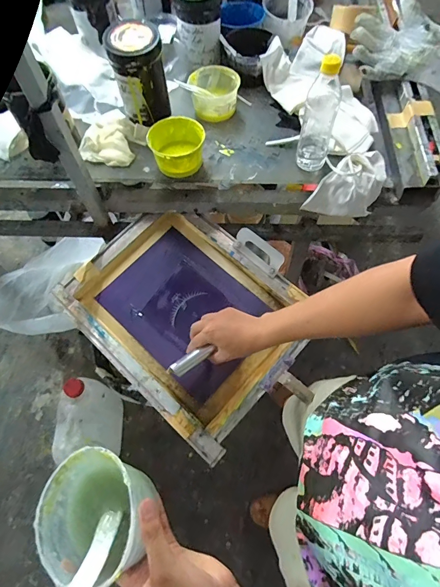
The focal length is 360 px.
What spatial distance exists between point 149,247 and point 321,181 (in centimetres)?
41.2

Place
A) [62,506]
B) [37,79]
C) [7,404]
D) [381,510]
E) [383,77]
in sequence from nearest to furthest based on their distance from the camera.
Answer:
1. [381,510]
2. [62,506]
3. [37,79]
4. [383,77]
5. [7,404]

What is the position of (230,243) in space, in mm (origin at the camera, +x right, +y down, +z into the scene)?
(24, -113, 820)

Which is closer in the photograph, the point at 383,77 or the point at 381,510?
the point at 381,510

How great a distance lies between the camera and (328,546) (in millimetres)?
340

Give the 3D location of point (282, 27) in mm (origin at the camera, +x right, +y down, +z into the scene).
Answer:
(169, -715, 966)

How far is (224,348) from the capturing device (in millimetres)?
581

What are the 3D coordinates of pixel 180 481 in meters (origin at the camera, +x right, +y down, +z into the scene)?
(-0.145, 0.682, 1.304)

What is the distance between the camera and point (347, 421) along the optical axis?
379 mm

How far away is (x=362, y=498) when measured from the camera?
0.30 m

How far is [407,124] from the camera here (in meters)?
0.79

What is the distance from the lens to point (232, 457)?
1.29 metres

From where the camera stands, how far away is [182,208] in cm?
84.4

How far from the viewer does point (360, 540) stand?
0.972ft

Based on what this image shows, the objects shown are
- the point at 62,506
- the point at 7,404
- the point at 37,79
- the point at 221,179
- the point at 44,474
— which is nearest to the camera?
the point at 62,506

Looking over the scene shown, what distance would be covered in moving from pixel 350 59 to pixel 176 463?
137.9 cm

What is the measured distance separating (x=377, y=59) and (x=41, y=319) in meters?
1.21

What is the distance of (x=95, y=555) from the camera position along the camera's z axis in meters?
0.35

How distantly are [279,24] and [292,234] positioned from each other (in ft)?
1.95

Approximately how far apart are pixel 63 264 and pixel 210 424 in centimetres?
85.1

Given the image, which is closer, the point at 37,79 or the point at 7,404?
the point at 37,79

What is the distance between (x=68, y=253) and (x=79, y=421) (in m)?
0.57

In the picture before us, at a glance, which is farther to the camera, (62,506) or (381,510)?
(62,506)
